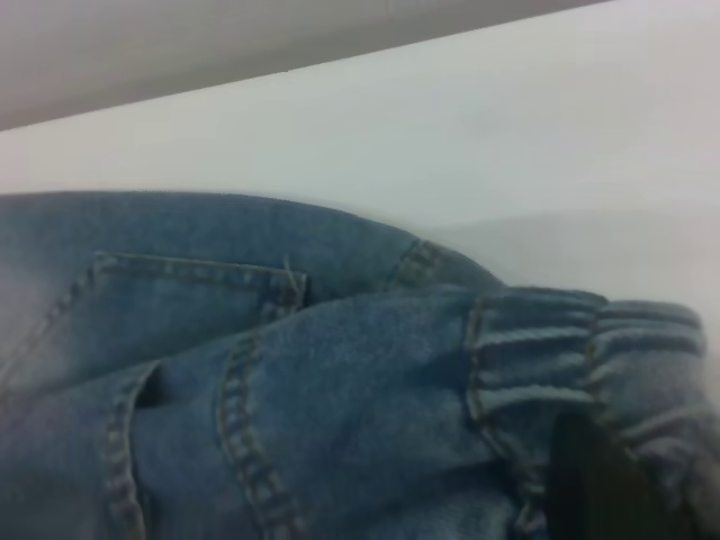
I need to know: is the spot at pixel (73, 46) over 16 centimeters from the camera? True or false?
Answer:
true
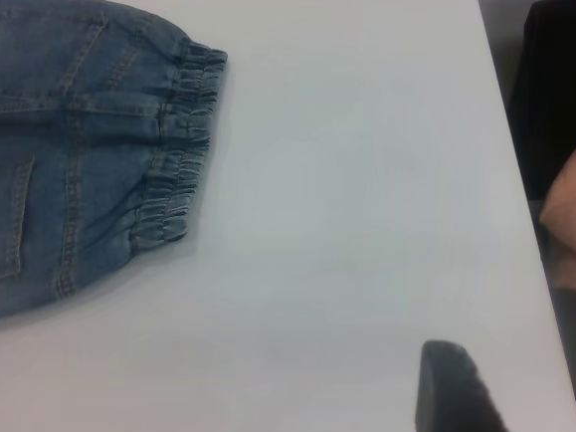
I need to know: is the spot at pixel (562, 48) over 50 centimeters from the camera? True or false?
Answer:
true
